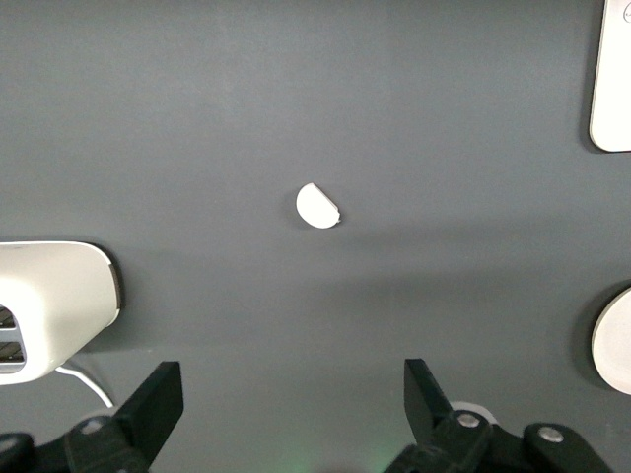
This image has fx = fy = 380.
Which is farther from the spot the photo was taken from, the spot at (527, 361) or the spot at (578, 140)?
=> The spot at (527, 361) is further.
